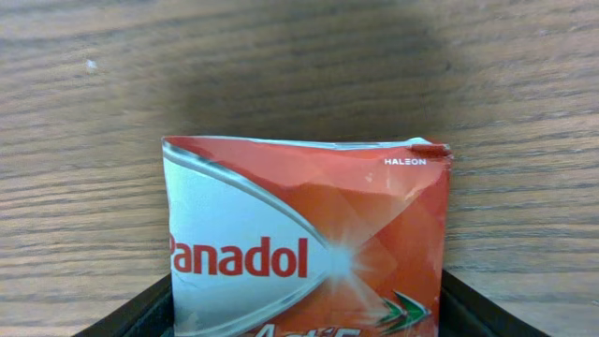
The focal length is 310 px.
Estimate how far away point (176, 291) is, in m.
0.07
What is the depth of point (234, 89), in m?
0.11
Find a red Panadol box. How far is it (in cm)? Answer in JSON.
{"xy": [309, 233], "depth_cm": 6.8}
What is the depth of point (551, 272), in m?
0.10
